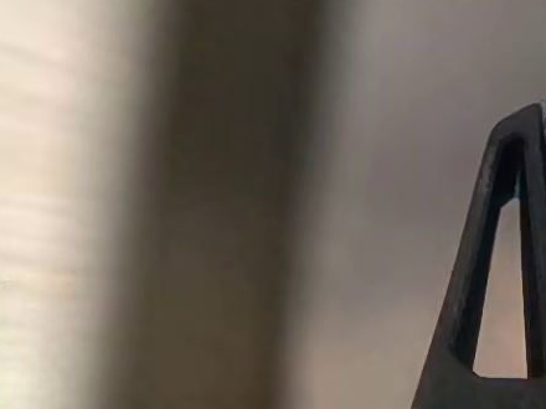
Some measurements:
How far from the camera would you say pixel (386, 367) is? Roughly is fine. 42 centimetres
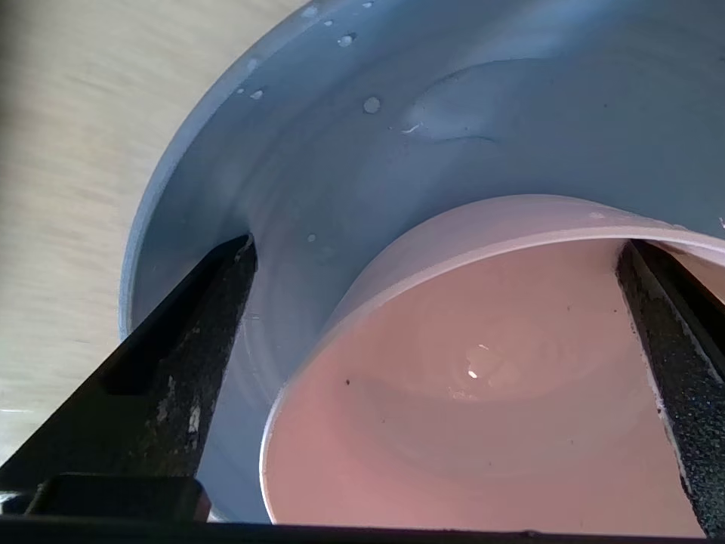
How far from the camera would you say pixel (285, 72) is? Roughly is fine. 11 centimetres
